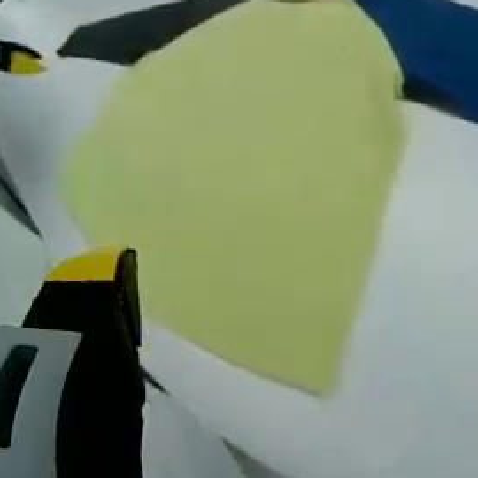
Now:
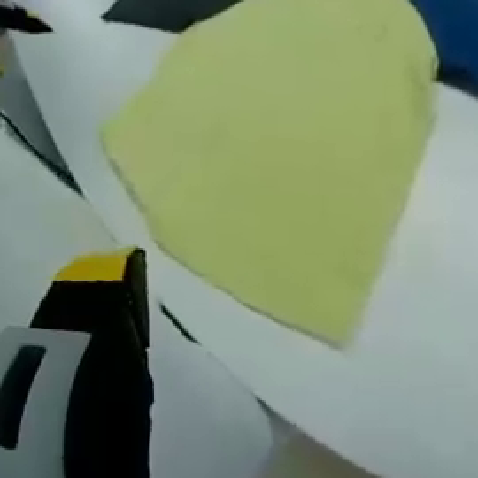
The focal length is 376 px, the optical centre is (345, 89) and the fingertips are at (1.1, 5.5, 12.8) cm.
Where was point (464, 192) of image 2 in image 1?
[442, 215]
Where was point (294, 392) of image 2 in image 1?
[277, 442]
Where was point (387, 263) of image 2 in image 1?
[365, 301]
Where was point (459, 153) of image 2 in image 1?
[434, 171]
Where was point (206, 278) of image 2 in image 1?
[172, 329]
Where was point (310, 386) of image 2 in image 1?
[295, 438]
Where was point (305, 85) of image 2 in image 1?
[261, 112]
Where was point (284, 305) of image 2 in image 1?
[259, 356]
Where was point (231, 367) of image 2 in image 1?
[207, 421]
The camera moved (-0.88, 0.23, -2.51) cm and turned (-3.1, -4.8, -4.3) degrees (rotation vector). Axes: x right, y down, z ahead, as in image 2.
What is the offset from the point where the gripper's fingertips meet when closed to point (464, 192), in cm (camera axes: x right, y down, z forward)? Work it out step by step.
Match in image 1: (442, 215)
Lens distortion: too large to triangulate
Depth ≈ 26.2 cm
Right of the camera ≈ 8.9 cm
Down from the camera ≈ 7.6 cm
From the fingertips = (right, down, depth) - fingertips = (8.9, 7.6, 26.2) - (1.1, 5.5, 12.8) = (7.8, 2.1, 13.4) cm
Is that point where the fingertips would close? no
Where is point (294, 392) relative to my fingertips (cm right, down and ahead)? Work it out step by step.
Match in image 1: (277, 442)
Lens distortion: too large to triangulate
Depth ≈ 19.0 cm
Right of the camera ≈ -3.4 cm
Down from the camera ≈ 20.4 cm
From the fingertips = (right, down, depth) - fingertips = (-3.4, 20.4, 19.0) - (1.1, 5.5, 12.8) = (-4.5, 14.9, 6.2) cm
Is that point where the fingertips would close? no
